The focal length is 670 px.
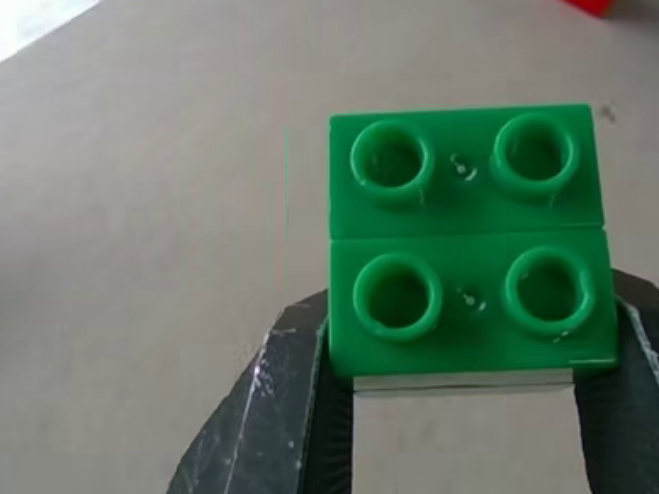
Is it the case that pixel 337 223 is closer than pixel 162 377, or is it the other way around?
pixel 337 223

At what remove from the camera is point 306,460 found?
64 mm

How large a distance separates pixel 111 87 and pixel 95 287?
8.3 centimetres

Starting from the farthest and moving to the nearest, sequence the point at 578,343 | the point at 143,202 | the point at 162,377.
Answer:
the point at 143,202 > the point at 162,377 > the point at 578,343

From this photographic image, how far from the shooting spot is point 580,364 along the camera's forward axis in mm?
75

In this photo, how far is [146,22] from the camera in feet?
0.863

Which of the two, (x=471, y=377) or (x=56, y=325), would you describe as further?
(x=56, y=325)

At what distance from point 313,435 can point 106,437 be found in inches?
4.67

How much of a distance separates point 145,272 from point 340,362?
130 mm

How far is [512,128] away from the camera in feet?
0.274

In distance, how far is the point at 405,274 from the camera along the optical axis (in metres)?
0.081

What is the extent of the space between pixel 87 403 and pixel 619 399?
140 millimetres

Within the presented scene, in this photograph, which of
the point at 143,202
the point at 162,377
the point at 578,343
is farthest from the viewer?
the point at 143,202

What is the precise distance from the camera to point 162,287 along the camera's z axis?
0.195 metres

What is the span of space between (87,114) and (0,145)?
28 millimetres

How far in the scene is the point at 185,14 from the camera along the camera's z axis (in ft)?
0.872

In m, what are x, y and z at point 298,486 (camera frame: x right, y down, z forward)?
(-0.003, 0.022, 0.062)

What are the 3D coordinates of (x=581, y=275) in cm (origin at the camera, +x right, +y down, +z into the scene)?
(3.0, 0.3, 7.7)

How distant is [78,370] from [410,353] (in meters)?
0.128

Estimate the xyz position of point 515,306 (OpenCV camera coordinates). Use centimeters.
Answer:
(2.2, 0.7, 7.6)

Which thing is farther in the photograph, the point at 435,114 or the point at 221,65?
the point at 221,65

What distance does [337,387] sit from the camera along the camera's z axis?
0.081 meters

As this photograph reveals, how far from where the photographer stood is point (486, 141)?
0.280 feet
